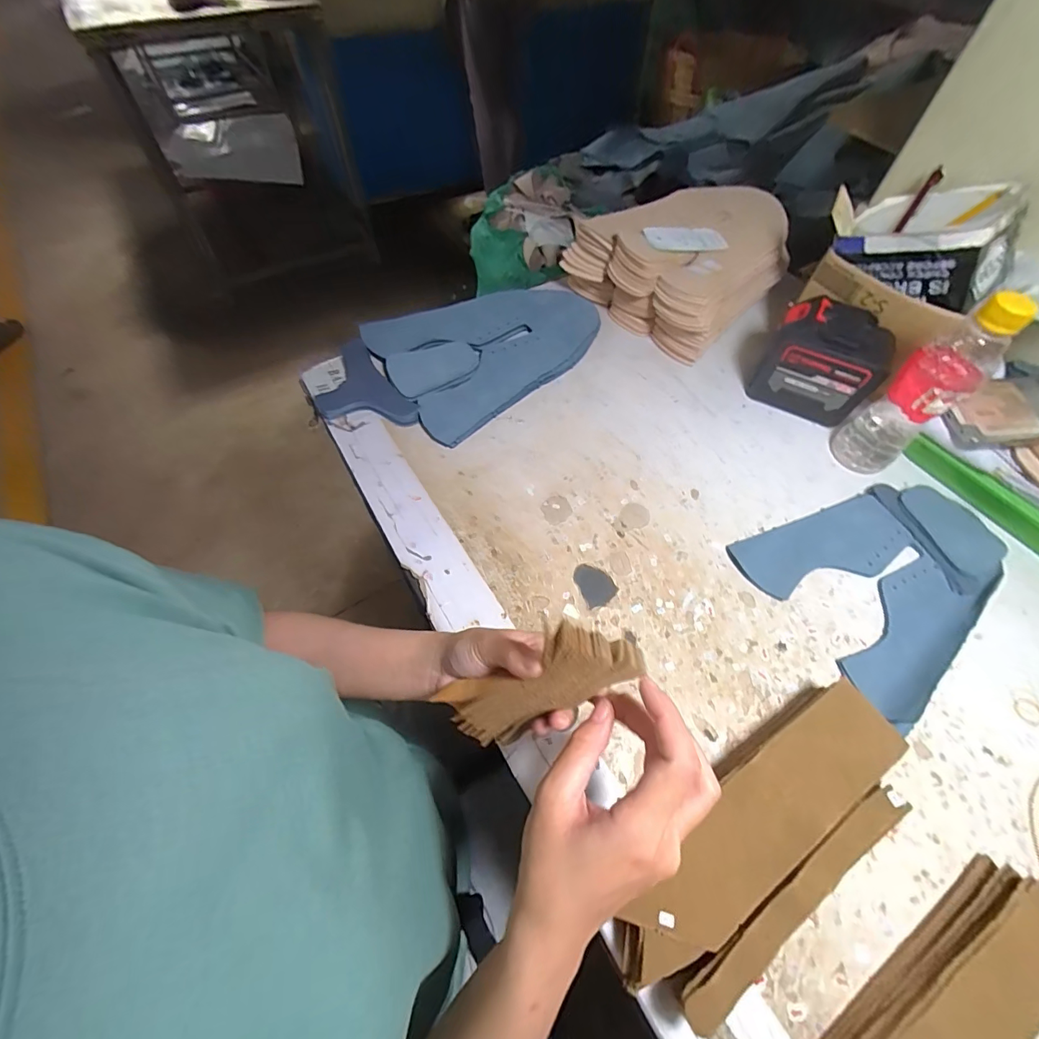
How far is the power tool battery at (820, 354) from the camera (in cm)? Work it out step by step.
Edges: (857, 307), (797, 417)
True span: about 14.4 cm
Span in pixels = sqrt((857 - 797)^2 + (417 - 307)^2) = 125 px
Focal length: about 440 px
Depth = focal length * true span / span in pixels = 440 * 14.4 / 125 = 50.7 cm
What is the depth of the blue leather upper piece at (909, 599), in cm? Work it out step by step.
Edges: (730, 544), (913, 727)
True span: about 24.6 cm
Span in pixels = sqrt((913 - 730)^2 + (727 - 544)^2) = 259 px
Depth = focal length * true span / span in pixels = 440 * 24.6 / 259 = 41.8 cm
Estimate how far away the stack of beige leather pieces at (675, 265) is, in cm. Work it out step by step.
Edges: (559, 265), (788, 265)
True span: about 31.4 cm
Span in pixels = 788 - 559 = 229 px
Depth = focal length * true span / span in pixels = 440 * 31.4 / 229 = 60.3 cm
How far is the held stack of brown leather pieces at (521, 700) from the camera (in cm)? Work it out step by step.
Edges: (457, 727), (631, 640)
True span: about 11.8 cm
Span in pixels = sqrt((631 - 457)^2 + (727 - 640)^2) = 195 px
Depth = focal length * true span / span in pixels = 440 * 11.8 / 195 = 26.6 cm
